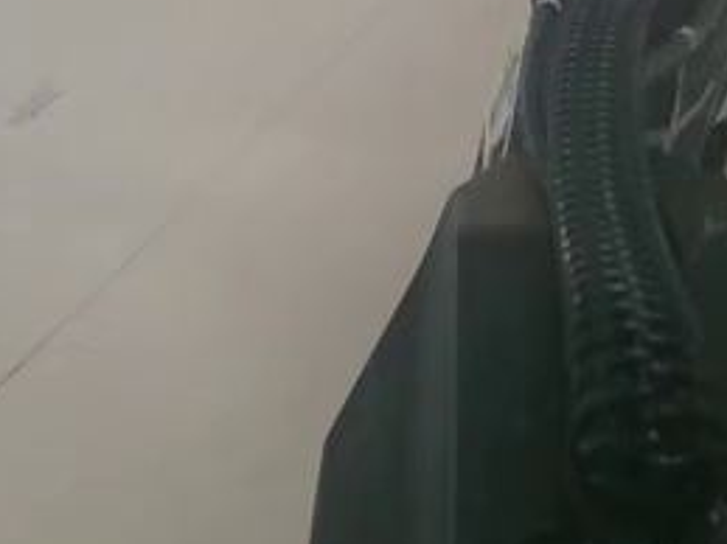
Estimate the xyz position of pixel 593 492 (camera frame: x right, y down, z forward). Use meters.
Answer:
(0.013, 0.012, 0.061)

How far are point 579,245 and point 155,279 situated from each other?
264mm

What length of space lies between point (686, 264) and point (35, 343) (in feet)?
0.89

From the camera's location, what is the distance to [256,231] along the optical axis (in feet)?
1.06

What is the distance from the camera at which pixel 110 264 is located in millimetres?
339

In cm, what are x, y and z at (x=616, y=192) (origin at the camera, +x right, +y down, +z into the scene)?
(1.7, -0.5, 7.3)

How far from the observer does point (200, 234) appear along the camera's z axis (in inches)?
13.18

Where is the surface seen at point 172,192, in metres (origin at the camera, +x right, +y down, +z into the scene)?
(-0.061, -0.027, 0.365)

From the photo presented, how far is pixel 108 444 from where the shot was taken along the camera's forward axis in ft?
0.88

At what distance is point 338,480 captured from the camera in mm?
68

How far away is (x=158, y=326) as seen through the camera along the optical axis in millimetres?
302

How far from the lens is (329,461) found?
0.07 m

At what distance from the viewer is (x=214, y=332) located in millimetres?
289

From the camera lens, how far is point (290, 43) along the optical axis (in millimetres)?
435
